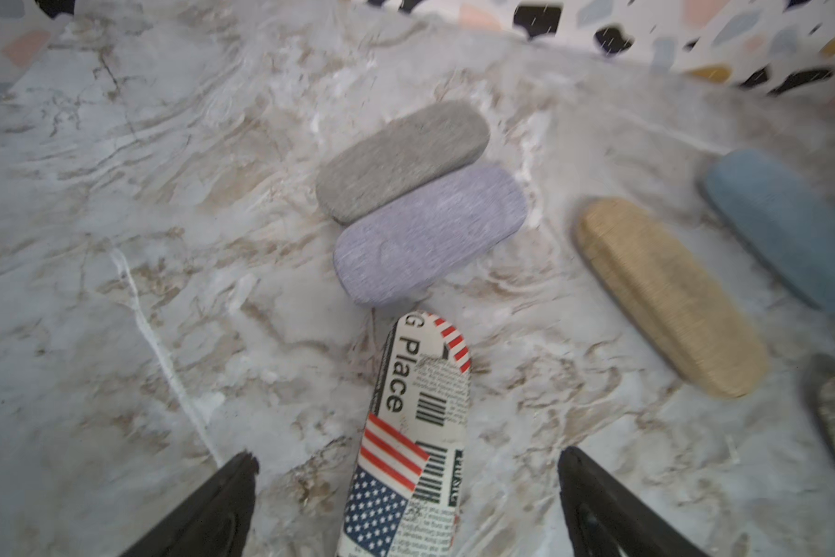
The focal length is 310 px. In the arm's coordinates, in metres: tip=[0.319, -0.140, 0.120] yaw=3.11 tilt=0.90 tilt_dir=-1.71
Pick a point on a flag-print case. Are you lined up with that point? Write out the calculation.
Flag-print case: at (399, 519)
Spot straight below the gripper: (387, 455)
Error right in the image ~ 0.007 m
Error up in the image ~ -0.028 m
Image right, in the arm's axes = (cos(yaw), sin(yaw)) = (cos(3.11), sin(3.11)) = (-1.000, 0.032)
Image up, in the arm's axes = (-sin(yaw), cos(yaw)) = (-0.032, -1.000)
Move = error right * image right + error up * image up = 0.007 * (-1.000, 0.032) + (-0.028) * (-0.032, -1.000) = (-0.006, 0.028) m
Goal = tip + move = (0.319, -0.140) + (-0.006, 0.028) = (0.313, -0.112) m
Distance to move = sqrt((-0.006)**2 + 0.028**2) = 0.029 m
Lined up (within 0.02 m)? 0.029 >= 0.02, so no
